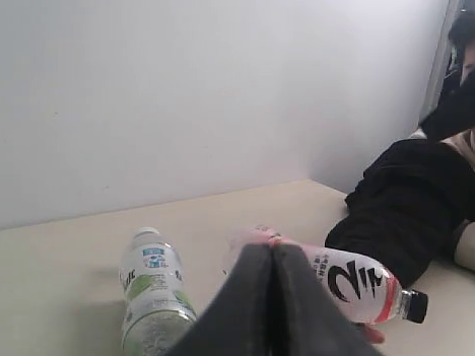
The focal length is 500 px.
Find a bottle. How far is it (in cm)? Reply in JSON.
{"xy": [158, 316], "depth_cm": 45.0}
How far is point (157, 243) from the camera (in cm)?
58.0
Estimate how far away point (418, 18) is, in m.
1.263
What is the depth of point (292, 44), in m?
1.002
